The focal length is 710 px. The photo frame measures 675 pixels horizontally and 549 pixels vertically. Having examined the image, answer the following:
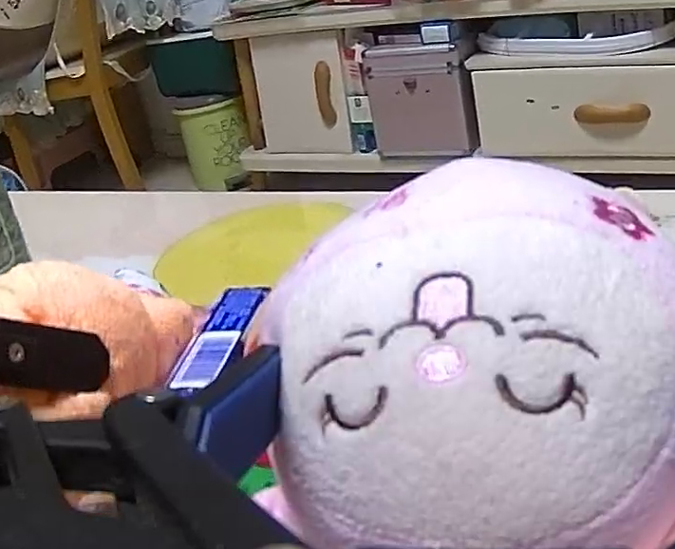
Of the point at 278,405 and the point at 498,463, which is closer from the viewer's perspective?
the point at 498,463

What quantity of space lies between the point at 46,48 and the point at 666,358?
5.681 ft

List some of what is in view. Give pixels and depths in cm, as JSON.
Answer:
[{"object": "small blue packet", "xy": [222, 333], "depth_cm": 24.7}]

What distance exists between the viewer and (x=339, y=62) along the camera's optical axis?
1370 mm

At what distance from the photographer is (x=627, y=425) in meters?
0.099

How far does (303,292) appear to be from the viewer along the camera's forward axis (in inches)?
4.96

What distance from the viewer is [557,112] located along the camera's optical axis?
1.190 m

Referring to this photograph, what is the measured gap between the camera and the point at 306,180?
161.0 cm

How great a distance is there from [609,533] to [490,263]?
0.156 ft

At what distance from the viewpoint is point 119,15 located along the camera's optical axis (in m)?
1.483

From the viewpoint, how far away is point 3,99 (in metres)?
1.618

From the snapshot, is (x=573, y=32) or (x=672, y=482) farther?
(x=573, y=32)

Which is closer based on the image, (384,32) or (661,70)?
(661,70)

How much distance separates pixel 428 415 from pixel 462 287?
0.021 meters

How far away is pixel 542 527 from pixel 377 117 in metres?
1.312

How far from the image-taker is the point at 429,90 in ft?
4.189

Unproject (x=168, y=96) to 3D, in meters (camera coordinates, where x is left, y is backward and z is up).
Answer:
(0.433, -1.684, 0.426)

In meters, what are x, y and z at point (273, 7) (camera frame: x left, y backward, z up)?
(0.152, -1.424, 0.559)
